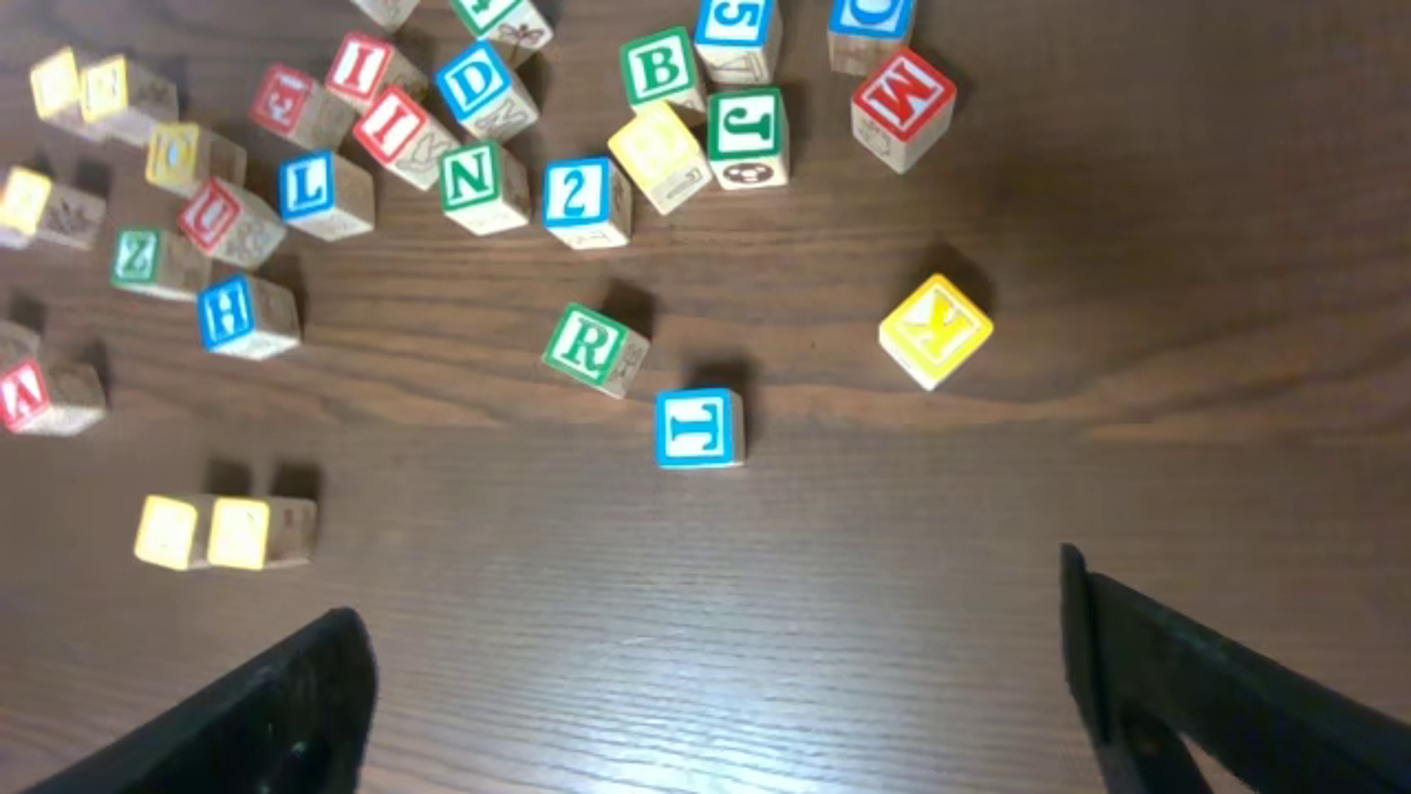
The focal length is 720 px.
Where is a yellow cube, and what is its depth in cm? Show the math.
Pixel: (173, 528)
Opposite edges: (171, 499), (171, 567)
Apparent size = 567 - 499 = 68 px
Actual size ≈ 3.2 cm
Distance = focal length × actual size / apparent size = 720 × 3.2 / 68 = 33.9 cm
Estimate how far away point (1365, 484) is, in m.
0.254
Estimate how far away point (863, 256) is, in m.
0.305
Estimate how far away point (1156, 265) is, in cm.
27.8
